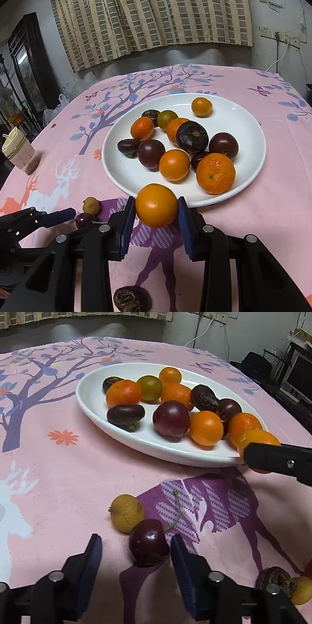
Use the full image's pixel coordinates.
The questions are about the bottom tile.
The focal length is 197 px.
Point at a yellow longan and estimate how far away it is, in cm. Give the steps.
Position in the image: (127, 513)
Edges: (113, 525), (137, 500)
Size in pixels = √((137 - 113)² + (525 - 500)²) = 35 px
Physical size ≈ 2.4 cm
Depth = focal length × physical size / size in pixels = 197 × 2.4 / 35 = 13.5 cm
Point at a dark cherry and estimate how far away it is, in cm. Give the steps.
Position in the image: (149, 542)
Edges: (129, 548), (165, 538)
Size in pixels = √((165 - 129)² + (548 - 538)²) = 37 px
Physical size ≈ 2.3 cm
Depth = focal length × physical size / size in pixels = 197 × 2.3 / 37 = 12.2 cm
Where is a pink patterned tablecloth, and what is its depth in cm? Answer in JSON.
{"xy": [11, 473], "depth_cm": 15.7}
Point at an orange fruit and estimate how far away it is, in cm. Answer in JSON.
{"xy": [257, 441], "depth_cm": 12.4}
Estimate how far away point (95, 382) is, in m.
0.239
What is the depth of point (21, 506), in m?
0.140
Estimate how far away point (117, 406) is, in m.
0.185
